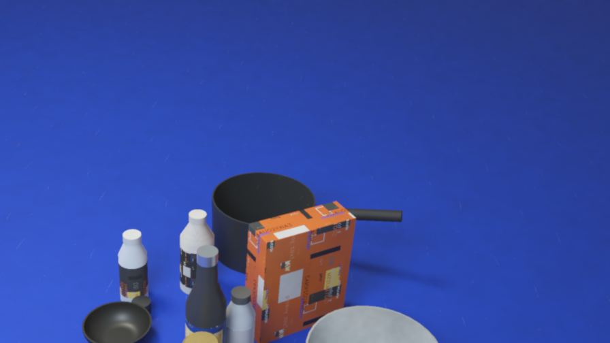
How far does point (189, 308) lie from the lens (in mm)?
1009

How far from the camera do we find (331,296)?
119.7 centimetres

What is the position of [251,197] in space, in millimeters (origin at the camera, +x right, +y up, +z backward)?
(-111, -53, -1453)

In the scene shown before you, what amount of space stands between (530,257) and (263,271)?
647 mm

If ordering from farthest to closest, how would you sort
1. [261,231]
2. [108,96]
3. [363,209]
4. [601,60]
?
[601,60]
[108,96]
[363,209]
[261,231]

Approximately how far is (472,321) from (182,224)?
0.610 meters

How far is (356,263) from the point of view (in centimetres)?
137.9

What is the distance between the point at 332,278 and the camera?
1.177 m

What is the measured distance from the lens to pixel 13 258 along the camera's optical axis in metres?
1.299

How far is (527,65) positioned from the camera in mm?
2532

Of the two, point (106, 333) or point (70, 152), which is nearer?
point (106, 333)

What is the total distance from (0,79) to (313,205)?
3.835ft

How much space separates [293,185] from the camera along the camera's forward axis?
1424mm

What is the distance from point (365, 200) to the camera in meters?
1.596

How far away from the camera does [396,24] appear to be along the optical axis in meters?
2.841

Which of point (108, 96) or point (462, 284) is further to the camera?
point (108, 96)

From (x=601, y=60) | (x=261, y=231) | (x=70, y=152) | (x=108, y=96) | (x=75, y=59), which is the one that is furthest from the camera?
(x=601, y=60)

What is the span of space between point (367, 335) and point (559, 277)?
19.72 inches

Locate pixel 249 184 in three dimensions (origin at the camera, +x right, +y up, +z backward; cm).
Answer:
(-11.4, -2.7, -143.7)

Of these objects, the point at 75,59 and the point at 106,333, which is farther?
the point at 75,59

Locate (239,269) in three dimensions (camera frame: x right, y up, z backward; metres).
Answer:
(-0.123, -0.184, -1.318)

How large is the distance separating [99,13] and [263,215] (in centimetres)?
151.6

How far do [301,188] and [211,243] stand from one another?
0.265 m
